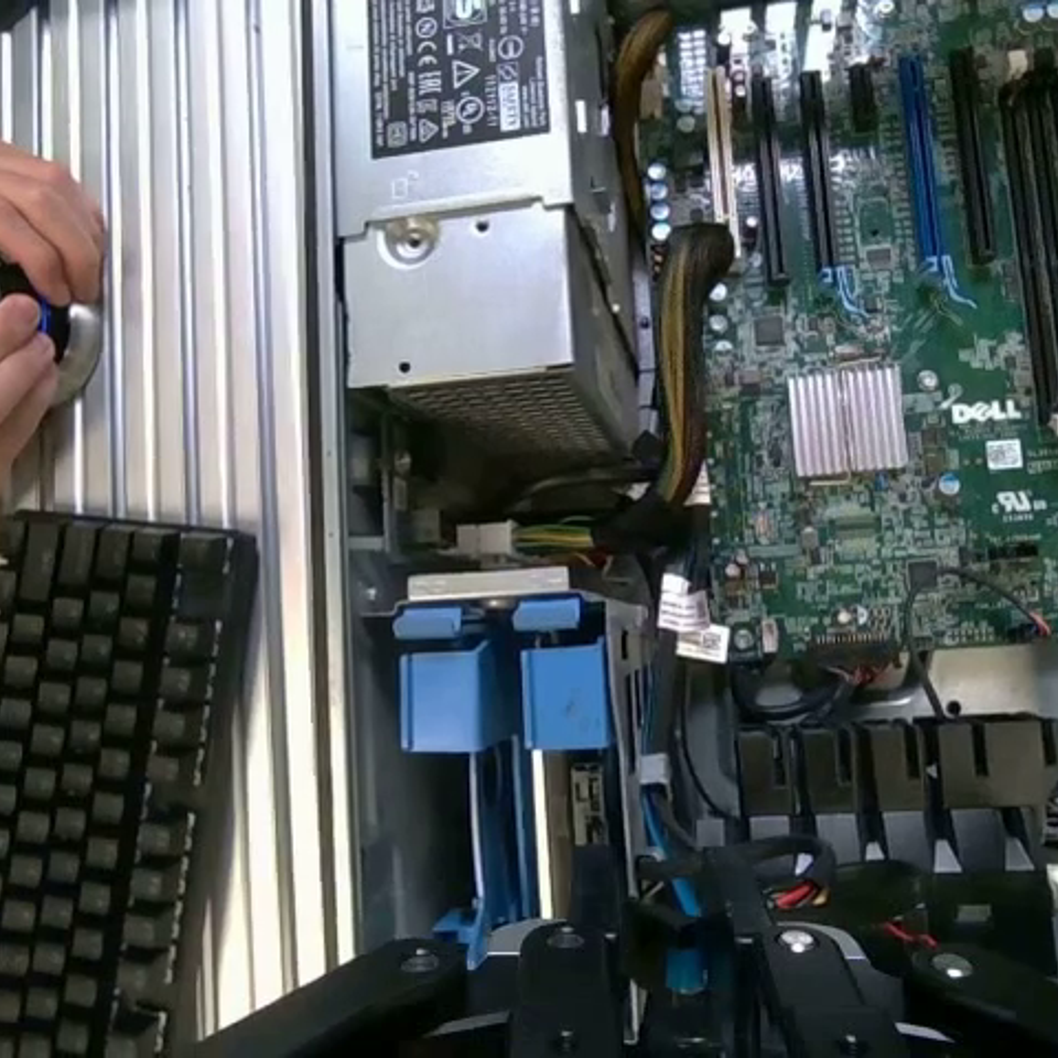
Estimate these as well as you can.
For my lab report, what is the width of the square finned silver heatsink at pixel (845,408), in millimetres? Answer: 42
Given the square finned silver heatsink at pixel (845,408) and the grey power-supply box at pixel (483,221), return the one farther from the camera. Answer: square finned silver heatsink
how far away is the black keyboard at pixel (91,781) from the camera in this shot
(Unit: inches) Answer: 14.8
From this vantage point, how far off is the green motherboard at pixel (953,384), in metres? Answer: 0.345
